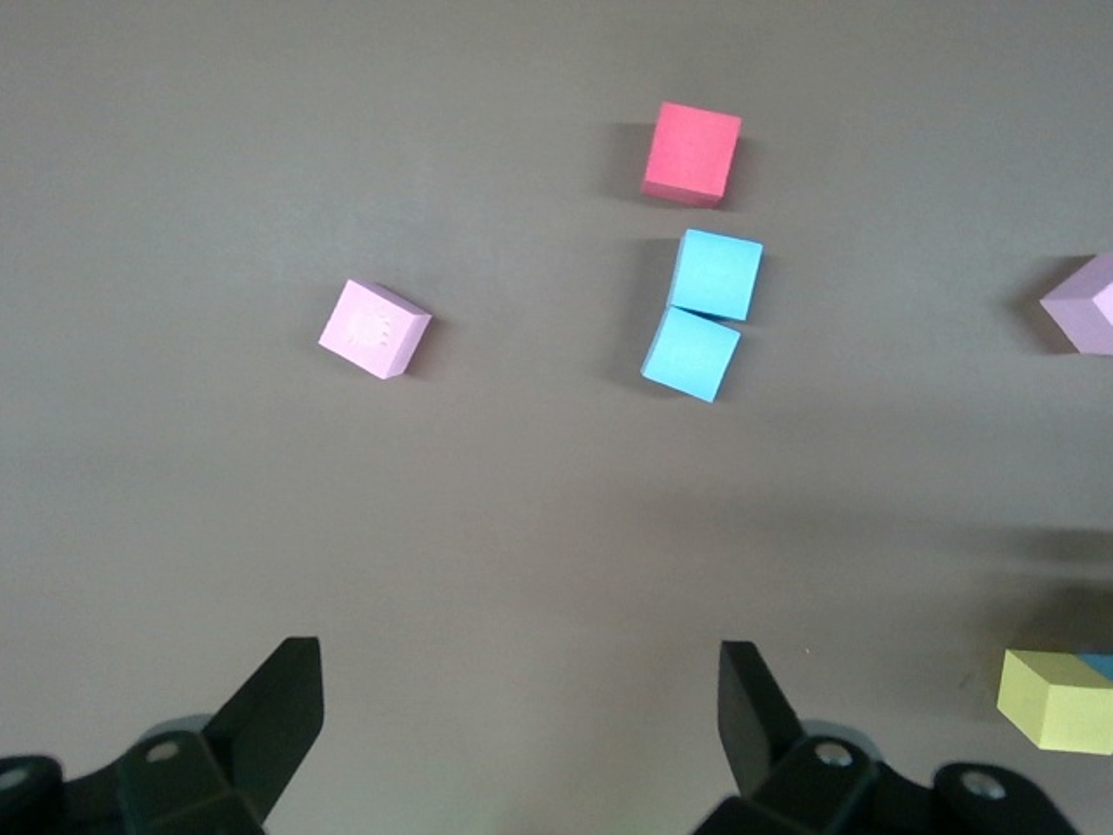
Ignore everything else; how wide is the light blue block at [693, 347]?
61 mm
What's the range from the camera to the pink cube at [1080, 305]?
531 mm
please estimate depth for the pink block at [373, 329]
553 mm
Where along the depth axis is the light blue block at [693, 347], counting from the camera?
540 mm
